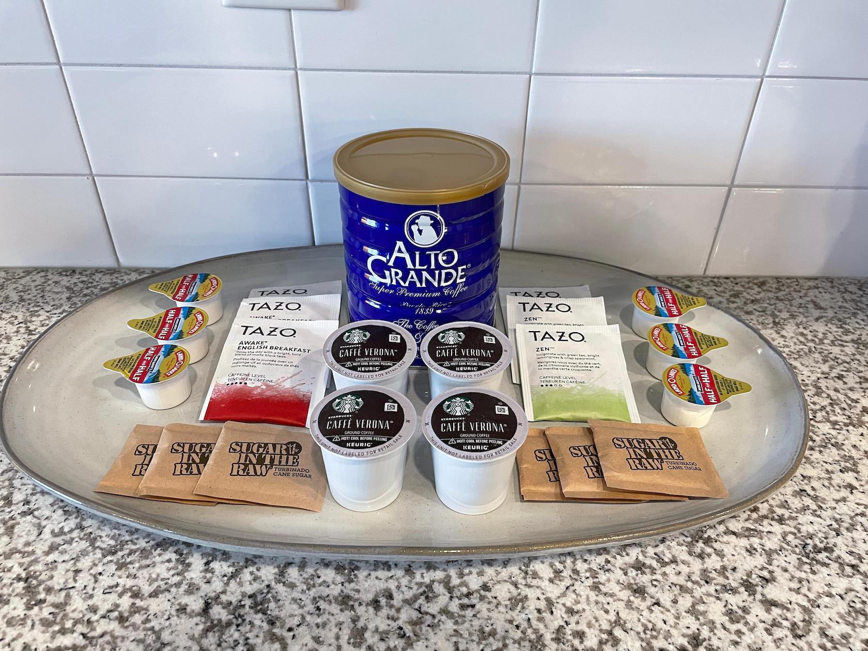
Please estimate how far the brown sugar packet @ (656, 458) lies from the gold plastic lid @ (421, 167). No need to be exact. Spell it out.
Answer:
Twenty centimetres.
Find the depth of the gold plastic lid @ (421, 167). No need to be exact. Spell it out.
Answer:
Forty-five centimetres.
How far does the brown sugar packet @ (656, 458) lie from the point of view of this shot? No need to be exact. Spell it out.
Answer:
Forty-two centimetres.
Between the green tazo zen packet @ (574, 373) and the spot at pixel (217, 457), which is at greater depth?
Answer:
The green tazo zen packet @ (574, 373).
Give the depth of the spot at pixel (854, 301) relative to the camera. No need to be exact. Spell it out.
Answer:
Fifty-six centimetres.
